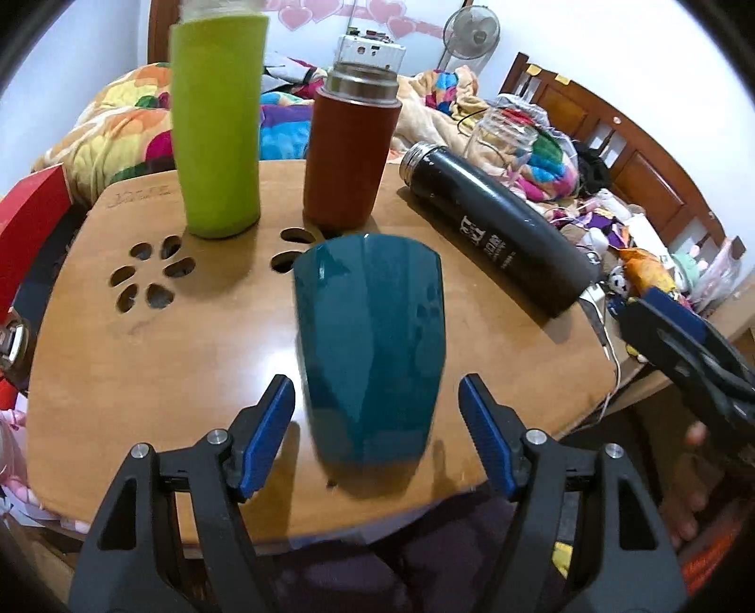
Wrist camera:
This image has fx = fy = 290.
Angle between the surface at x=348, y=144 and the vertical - 2 degrees
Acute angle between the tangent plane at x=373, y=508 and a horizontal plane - 0 degrees
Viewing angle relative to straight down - 38 degrees
